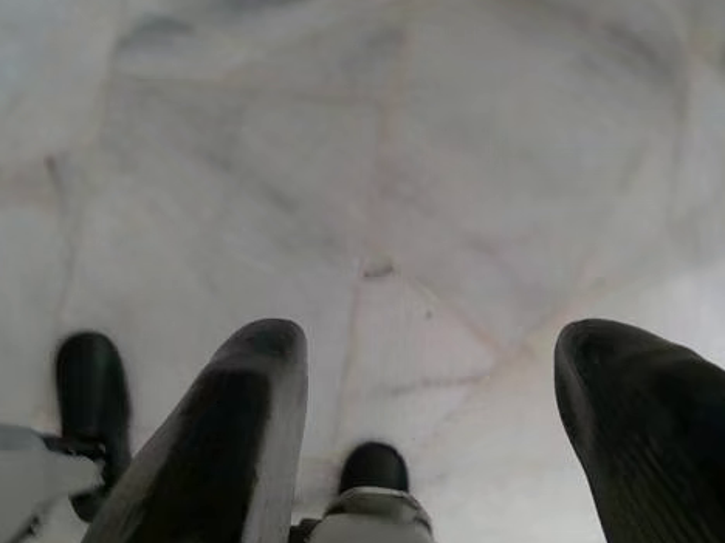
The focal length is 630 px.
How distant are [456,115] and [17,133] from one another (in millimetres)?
485

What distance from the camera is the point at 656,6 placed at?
27.61 inches

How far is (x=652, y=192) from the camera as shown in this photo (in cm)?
67.9

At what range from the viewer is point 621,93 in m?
0.690

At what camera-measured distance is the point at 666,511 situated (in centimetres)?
6.8

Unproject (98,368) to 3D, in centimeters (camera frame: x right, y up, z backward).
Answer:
(-27.1, -10.0, -62.6)

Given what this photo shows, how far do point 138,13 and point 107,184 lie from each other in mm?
199

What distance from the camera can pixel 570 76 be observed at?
2.267 ft

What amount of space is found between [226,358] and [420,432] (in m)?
0.588

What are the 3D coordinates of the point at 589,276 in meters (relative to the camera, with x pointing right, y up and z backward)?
(0.235, -0.005, -0.666)

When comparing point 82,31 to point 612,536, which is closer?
point 612,536

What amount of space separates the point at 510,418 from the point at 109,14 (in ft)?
2.047

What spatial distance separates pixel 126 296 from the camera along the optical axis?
0.659 m

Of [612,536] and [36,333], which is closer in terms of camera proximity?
[612,536]

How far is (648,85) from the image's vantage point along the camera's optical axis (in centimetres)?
69.1

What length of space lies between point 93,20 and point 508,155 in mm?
487

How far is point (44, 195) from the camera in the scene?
0.676 m

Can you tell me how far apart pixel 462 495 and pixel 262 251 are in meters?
0.326

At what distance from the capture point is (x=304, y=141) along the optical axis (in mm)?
678

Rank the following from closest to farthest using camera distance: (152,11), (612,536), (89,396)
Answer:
(612,536) → (89,396) → (152,11)

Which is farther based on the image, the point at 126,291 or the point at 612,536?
the point at 126,291

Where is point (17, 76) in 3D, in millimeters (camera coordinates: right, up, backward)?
(-392, 221, -700)

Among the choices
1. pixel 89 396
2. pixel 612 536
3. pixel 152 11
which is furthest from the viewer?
pixel 152 11
